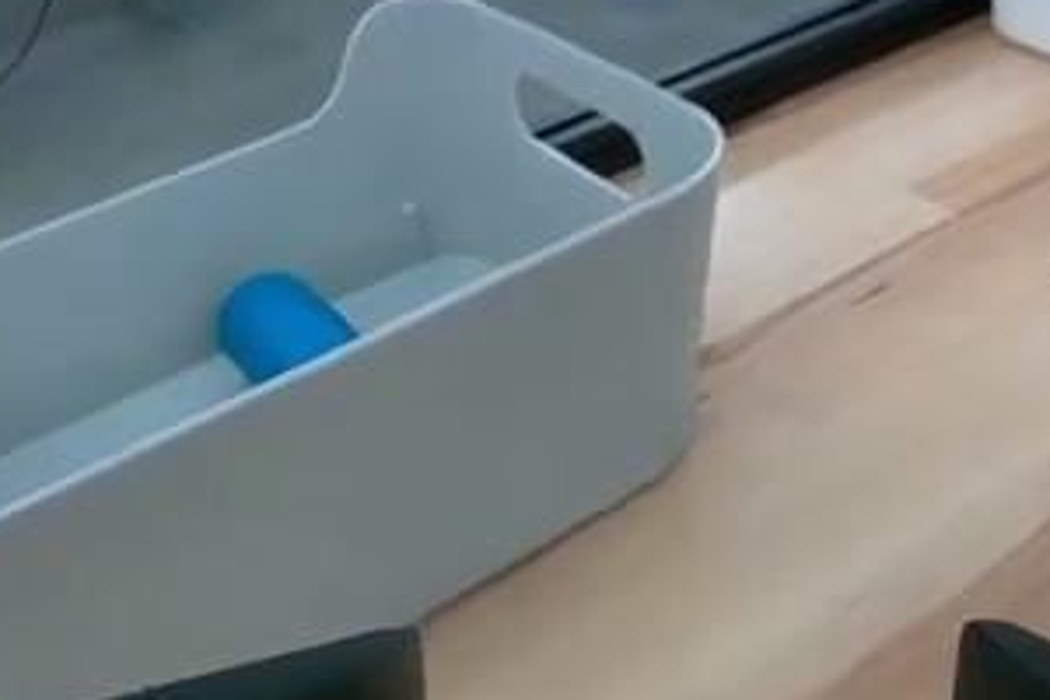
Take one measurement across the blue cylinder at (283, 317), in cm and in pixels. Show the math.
Actual size ≈ 3.2 cm
Edge pixels: (225, 353), (321, 295)
Size in the image = √((321 − 225)² + (353 − 295)²) = 112 px
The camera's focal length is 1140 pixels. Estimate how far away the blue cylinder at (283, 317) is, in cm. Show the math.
Depth = focal length × actual size / size in the image = 1140 × 3.2 / 112 = 32.6 cm
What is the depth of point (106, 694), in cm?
20.8
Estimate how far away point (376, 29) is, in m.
0.308
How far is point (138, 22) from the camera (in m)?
2.683
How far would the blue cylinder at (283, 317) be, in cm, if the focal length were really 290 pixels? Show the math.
Depth = focal length × actual size / size in the image = 290 × 3.2 / 112 = 8.3 cm
